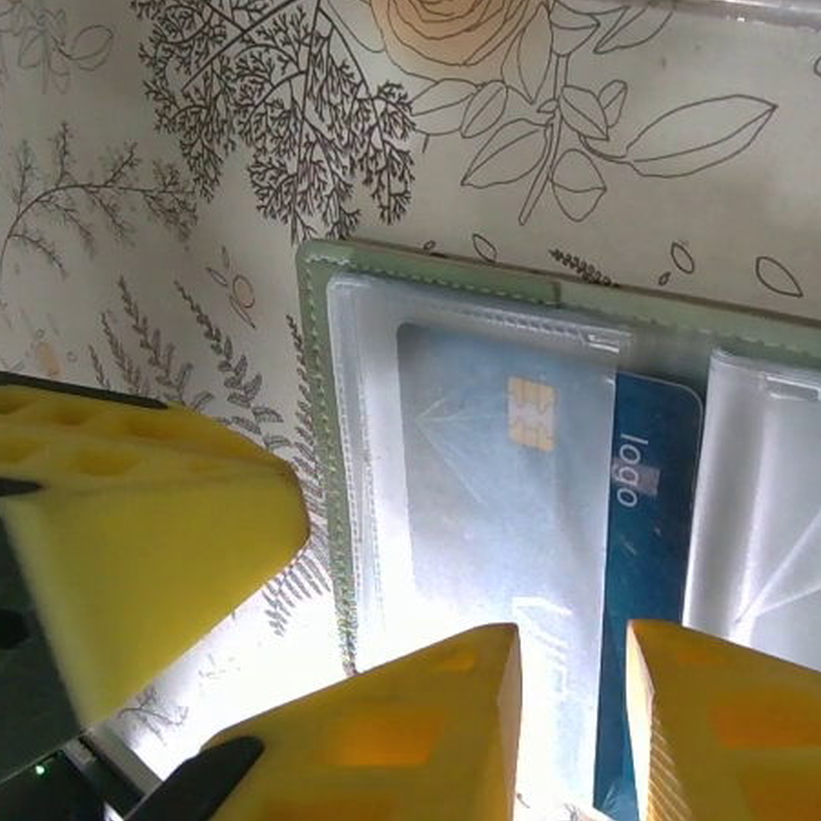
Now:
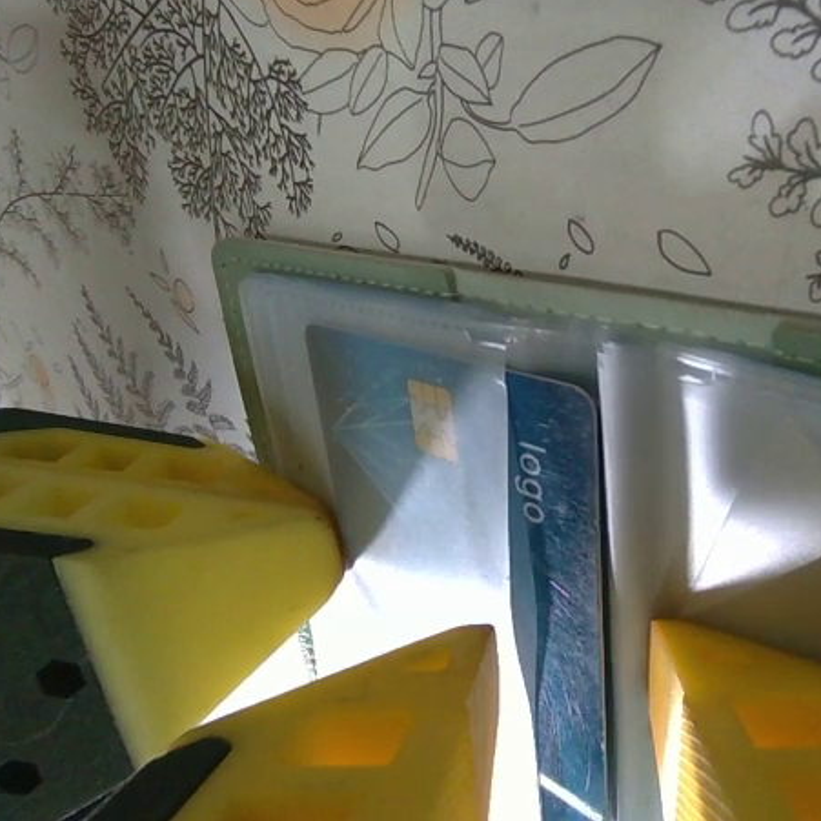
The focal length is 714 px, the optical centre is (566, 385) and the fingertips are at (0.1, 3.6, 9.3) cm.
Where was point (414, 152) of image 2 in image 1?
[523, 175]
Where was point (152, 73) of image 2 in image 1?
[243, 83]
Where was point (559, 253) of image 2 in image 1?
[660, 271]
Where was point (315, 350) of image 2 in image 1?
[406, 347]
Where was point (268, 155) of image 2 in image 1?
[364, 167]
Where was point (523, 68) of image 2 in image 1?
[644, 112]
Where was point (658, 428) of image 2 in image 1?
[747, 429]
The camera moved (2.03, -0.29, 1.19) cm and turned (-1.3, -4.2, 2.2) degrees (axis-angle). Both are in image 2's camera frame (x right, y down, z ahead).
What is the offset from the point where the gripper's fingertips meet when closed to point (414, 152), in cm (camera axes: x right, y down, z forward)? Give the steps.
Same point in image 1: (523, 175)
Lens distortion: small
Corrected for the turn = (523, 175) rotated by (1.3, 4.2, -2.2) degrees = (567, 159)
Parallax in x = 567 − 414 = 153 px
Pixels from centre = 567 − 566 = 1 px
Depth = (focal length × move right − pixels from centre × move ahead) / parallax = (714 × 2.03 − 1 × 1.19) / 153 = (1449.42 − 1.19) / 153 = 1448.23 / 153 = 9.5 cm
Right of the camera = (x − centre x) × depth / focal length = (414 − 566) × 9.5 / 714 = -2.0 cm
Down from the camera = (y − centre y) × depth / focal length = (152 − 385) × 9.5 / 714 = -3.1 cm
From the fingertips = (right, down, depth) − fingertips = (-2.0, -3.1, 9.5) − (0.1, 3.6, 9.3) = (-2.1, -6.7, 0.2) cm
Between the fingers? no
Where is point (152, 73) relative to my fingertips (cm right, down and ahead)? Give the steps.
Same point in image 1: (243, 83)
Lens distortion: small
Corrected for the turn = (243, 83) rotated by (1.3, 4.2, -2.2) degrees = (290, 85)
Parallax in x = 290 − 152 = 138 px
Pixels from centre = 290 − 566 = -276 px
Depth = (focal length × move right − pixels from centre × move ahead) / parallax = (714 × 2.03 − (-276) × 1.19) / 138 = (1449.42 − (-328.44)) / 138 = 1777.86 / 138 = 12.9 cm
Right of the camera = (x − centre x) × depth / focal length = (152 − 566) × 12.9 / 714 = -7.5 cm
Down from the camera = (y − centre y) × depth / focal length = (73 − 385) × 12.9 / 714 = -5.6 cm
From the fingertips = (right, down, depth) − fingertips = (-7.5, -5.6, 12.9) − (0.1, 3.6, 9.3) = (-7.6, -9.2, 3.6) cm
Between the fingers? no
